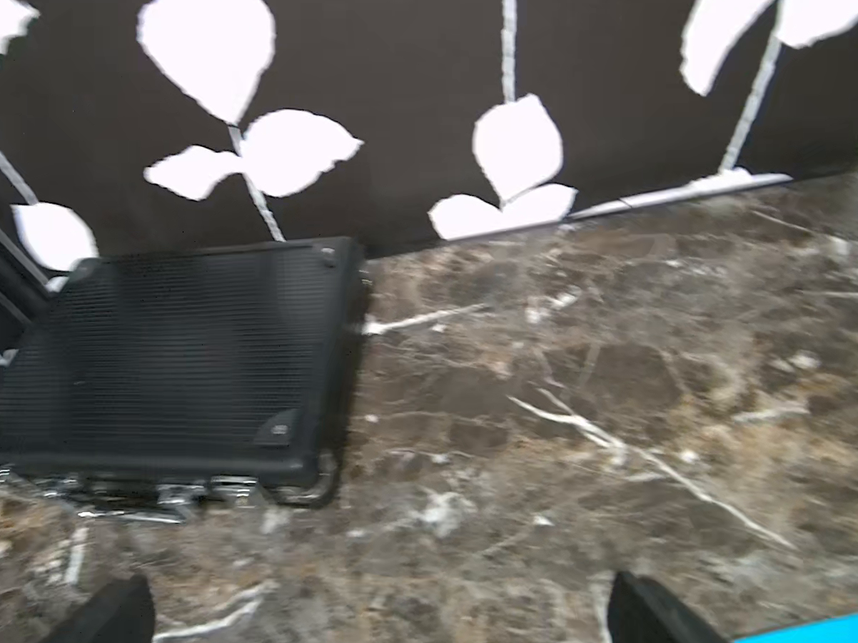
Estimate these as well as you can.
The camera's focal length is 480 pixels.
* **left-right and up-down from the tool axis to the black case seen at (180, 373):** left by 0.14 m and down by 0.10 m
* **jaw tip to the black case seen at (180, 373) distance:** 0.29 m
